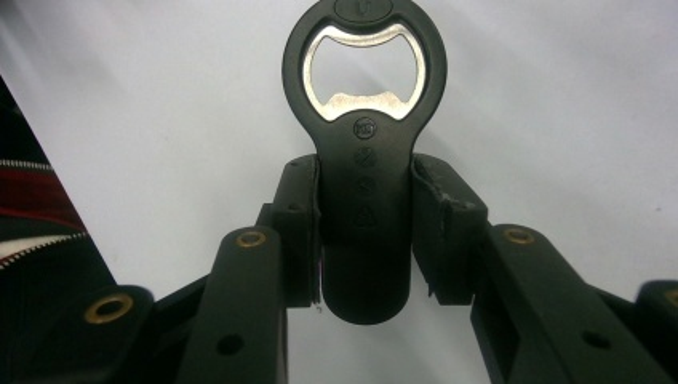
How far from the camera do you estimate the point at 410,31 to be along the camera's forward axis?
84 mm

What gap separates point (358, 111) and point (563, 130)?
0.283 ft

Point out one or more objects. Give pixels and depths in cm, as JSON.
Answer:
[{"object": "black bottle opener", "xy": [365, 151], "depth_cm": 8.6}]

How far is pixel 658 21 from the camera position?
0.399ft

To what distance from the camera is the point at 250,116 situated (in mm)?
167

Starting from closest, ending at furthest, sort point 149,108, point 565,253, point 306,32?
point 306,32 → point 565,253 → point 149,108

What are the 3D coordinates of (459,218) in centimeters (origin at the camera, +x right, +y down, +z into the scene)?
(2.5, 0.5, 7.1)

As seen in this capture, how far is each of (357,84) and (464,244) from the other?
0.329ft

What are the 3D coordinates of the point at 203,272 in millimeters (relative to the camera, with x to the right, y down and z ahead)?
(-62, 37, 160)

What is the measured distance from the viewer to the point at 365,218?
8.8 cm

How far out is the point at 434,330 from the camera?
0.13 meters

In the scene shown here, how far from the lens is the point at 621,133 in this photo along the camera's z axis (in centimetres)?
12.0

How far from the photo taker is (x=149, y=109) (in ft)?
0.62

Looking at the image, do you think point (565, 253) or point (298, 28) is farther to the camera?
point (565, 253)

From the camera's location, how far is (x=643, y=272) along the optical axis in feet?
0.36

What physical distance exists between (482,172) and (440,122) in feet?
0.08

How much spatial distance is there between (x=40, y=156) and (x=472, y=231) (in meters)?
0.27

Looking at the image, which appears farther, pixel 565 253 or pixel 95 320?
pixel 565 253
